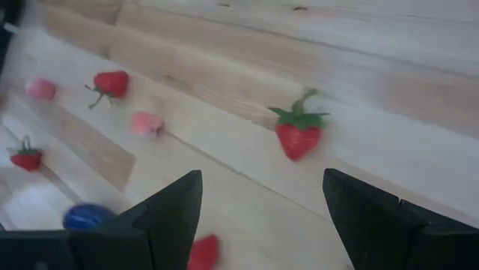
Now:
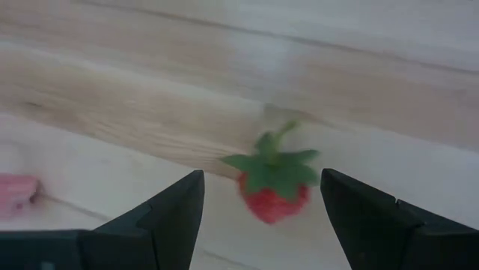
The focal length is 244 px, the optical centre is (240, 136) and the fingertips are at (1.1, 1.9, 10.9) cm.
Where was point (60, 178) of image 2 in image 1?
[176, 121]
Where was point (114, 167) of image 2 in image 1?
[207, 118]
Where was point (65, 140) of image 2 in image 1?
[183, 99]
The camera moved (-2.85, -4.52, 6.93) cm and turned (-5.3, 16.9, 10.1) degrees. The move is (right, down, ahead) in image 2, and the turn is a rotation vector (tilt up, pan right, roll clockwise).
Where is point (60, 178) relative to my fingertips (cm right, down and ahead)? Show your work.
Same point in image 1: (176, 121)
Lens distortion: small
With the camera's turn undone = (176, 121) rotated by (5.3, -16.9, -10.1) degrees = (85, 115)
Parallax in y = 115 − 178 = -63 px
Pixels from centre = 115 − 136 = -21 px
Depth = (focal length × move down − pixels from centre × move ahead) ÷ parallax = (244 × (-4.52) − (-21) × 6.93) ÷ (-63) = (-1102.88 − (-145.53)) ÷ (-63) = -957.35 ÷ (-63) = 15.2 cm
Right of the camera = (x − centre x) × depth ÷ focal length = (60 − 240) × 15.2 ÷ 244 = -11.2 cm
Down from the camera = (y − centre y) × depth ÷ focal length = (178 − 136) × 15.2 ÷ 244 = 2.6 cm
From the fingertips = (right, down, depth) − fingertips = (-11.2, 2.6, 15.2) − (1.1, 1.9, 10.9) = (-12.3, 0.7, 4.3) cm
If I closed now, would that point be between the fingertips? no
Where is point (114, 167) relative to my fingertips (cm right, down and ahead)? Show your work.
Same point in image 1: (207, 118)
Lens distortion: small
With the camera's turn undone = (207, 118) rotated by (5.3, -16.9, -10.1) degrees = (123, 106)
Parallax in y = 106 − 167 = -61 px
Pixels from centre = 106 − 136 = -30 px
Depth = (focal length × move down − pixels from centre × move ahead) ÷ parallax = (244 × (-4.52) − (-30) × 6.93) ÷ (-61) = (-1102.88 − (-207.9)) ÷ (-61) = -894.98 ÷ (-61) = 14.7 cm
Right of the camera = (x − centre x) × depth ÷ focal length = (114 − 240) × 14.7 ÷ 244 = -7.6 cm
Down from the camera = (y − centre y) × depth ÷ focal length = (167 − 136) × 14.7 ÷ 244 = 1.9 cm
From the fingertips = (right, down, depth) − fingertips = (-7.6, 1.9, 14.7) − (1.1, 1.9, 10.9) = (-8.7, 0.0, 3.8) cm
If I closed now, would that point be between the fingertips? no
